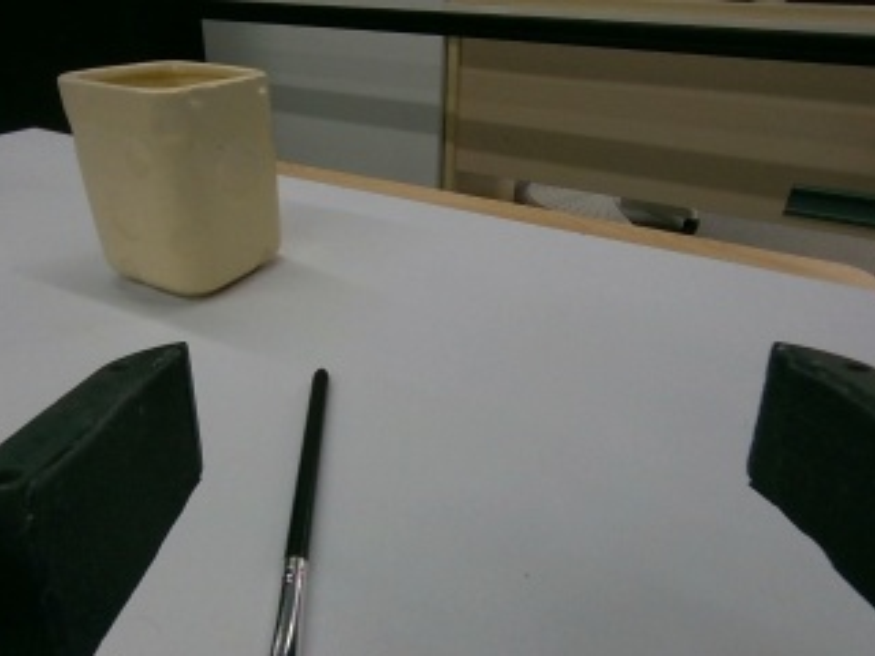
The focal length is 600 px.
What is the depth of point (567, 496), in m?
0.21
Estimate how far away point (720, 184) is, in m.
1.31
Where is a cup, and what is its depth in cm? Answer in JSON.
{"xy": [168, 118], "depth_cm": 26.9}
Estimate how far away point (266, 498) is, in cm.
20.3
